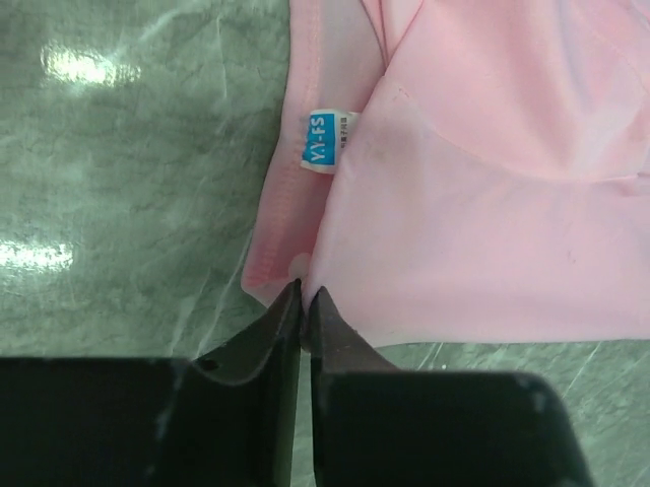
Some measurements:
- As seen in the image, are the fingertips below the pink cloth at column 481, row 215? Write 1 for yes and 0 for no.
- 1
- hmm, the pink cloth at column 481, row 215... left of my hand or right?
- right
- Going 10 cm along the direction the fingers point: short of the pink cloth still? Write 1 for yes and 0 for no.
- 0
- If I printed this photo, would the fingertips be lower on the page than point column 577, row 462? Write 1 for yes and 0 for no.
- 0
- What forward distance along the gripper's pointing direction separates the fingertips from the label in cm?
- 5.9 cm
